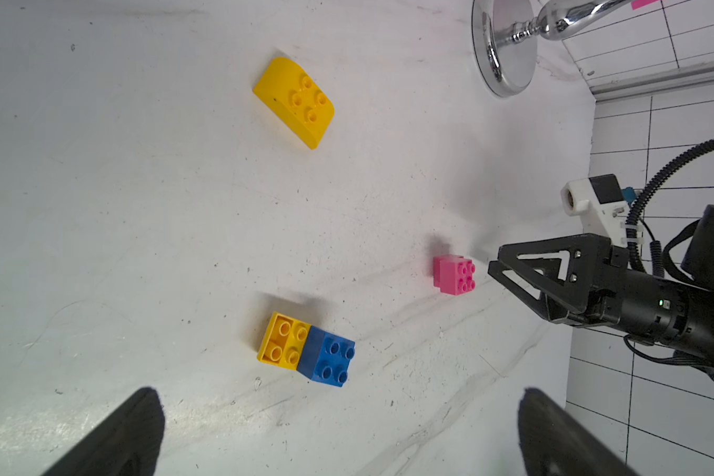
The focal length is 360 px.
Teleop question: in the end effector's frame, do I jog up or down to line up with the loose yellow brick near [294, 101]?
Go up.
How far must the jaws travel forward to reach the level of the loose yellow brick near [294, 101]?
The loose yellow brick near [294, 101]: 0.204 metres.
